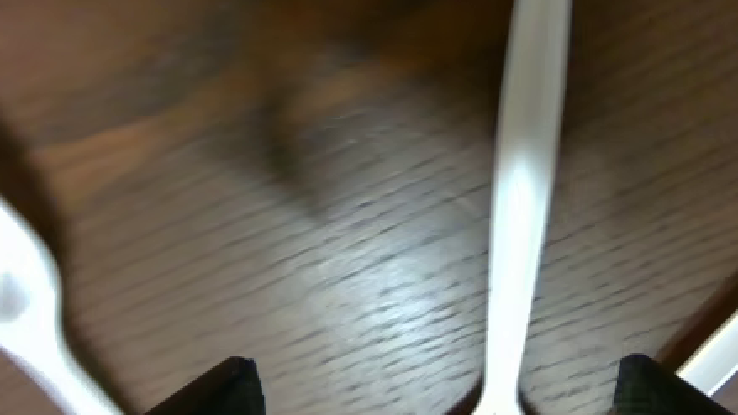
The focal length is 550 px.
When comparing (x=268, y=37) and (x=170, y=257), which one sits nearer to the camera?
(x=268, y=37)

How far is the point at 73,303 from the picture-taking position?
0.462 ft

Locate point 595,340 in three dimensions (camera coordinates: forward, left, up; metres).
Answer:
(0.127, -0.055, -0.032)

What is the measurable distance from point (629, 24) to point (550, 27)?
0.015 metres

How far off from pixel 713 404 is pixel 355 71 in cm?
8.3

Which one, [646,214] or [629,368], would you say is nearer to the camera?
[629,368]

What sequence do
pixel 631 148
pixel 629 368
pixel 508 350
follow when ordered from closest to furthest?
pixel 629 368
pixel 631 148
pixel 508 350

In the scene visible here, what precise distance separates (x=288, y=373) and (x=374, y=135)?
6.7cm

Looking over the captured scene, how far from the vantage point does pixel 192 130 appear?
0.390 ft

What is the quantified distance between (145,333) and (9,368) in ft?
0.133

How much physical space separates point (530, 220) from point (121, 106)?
9.0 centimetres

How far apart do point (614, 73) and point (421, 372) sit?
0.084m

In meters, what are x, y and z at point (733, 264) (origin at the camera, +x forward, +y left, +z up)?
(0.114, -0.082, -0.013)

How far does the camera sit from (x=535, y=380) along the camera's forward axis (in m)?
0.133

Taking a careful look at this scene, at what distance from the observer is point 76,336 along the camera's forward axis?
5.72 inches

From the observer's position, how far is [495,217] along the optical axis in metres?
0.118

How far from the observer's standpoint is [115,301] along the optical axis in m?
0.139

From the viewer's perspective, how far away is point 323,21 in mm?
106

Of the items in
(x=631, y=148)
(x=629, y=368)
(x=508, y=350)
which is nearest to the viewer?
(x=629, y=368)

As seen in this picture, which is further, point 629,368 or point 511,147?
point 511,147

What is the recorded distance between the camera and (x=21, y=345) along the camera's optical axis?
147mm

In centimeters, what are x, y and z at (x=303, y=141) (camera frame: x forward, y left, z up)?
(11.7, 1.3, 1.4)

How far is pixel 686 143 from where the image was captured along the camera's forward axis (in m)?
0.105
